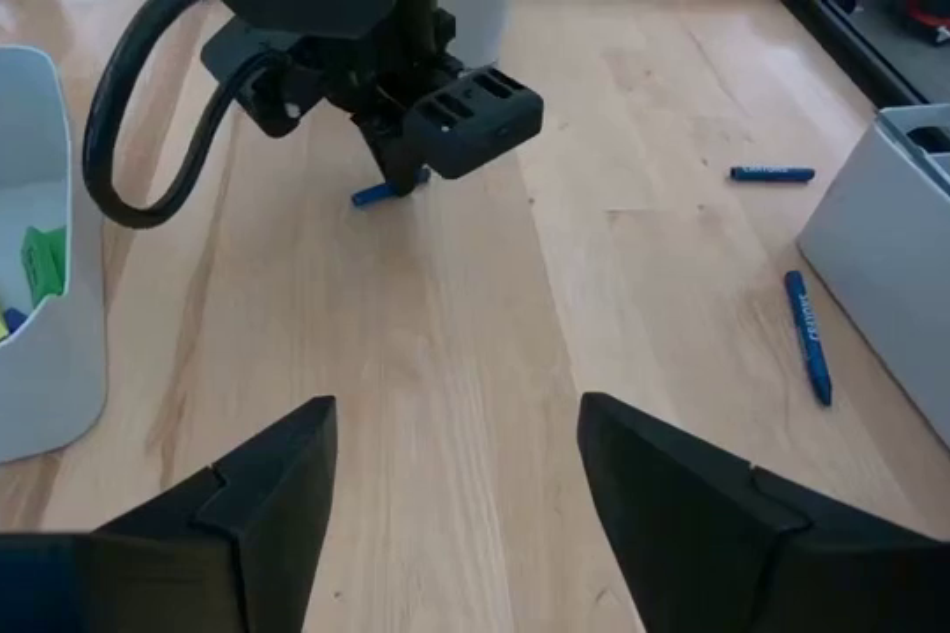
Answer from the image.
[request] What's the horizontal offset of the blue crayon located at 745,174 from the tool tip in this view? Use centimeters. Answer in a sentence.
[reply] The left/right displacement of the blue crayon located at 745,174 relative to the tool tip is 22 centimeters to the right.
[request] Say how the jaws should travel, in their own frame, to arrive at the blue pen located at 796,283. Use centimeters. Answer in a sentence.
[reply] Measured from the fingertips in the tool frame, the blue pen located at 796,283 lies 21 centimeters to the right, 4 centimeters down and 21 centimeters forward.
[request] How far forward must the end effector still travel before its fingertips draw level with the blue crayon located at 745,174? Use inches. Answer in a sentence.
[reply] Looking down the gripper's axis, the fingertips are behind the blue crayon located at 745,174 by 11 inches.
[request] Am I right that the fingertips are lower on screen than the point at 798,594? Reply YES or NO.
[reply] NO.
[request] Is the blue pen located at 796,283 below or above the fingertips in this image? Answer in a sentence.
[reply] In the image, the blue pen located at 796,283 is above the fingertips.
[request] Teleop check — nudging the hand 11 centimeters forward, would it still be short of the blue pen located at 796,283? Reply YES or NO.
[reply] YES
